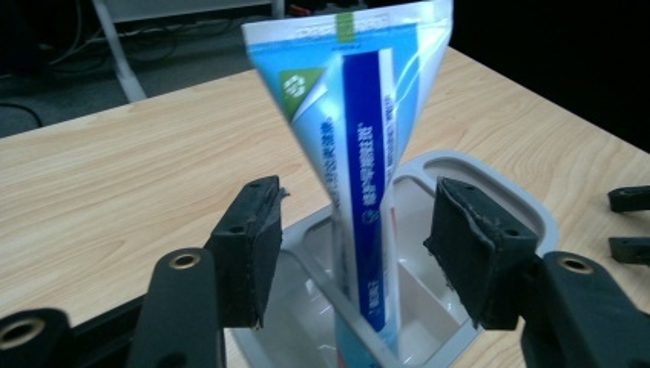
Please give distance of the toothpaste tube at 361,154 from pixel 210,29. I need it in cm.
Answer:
roughly 203.2 cm
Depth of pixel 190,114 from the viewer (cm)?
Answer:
roughly 36.3 cm
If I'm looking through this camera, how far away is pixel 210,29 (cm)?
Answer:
roughly 183.4 cm
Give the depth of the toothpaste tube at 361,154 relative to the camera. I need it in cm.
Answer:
roughly 10.4 cm
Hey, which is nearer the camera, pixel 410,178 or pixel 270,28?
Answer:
pixel 270,28
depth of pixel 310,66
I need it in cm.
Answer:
roughly 9.6 cm
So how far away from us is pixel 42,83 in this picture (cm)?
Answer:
roughly 137.6 cm
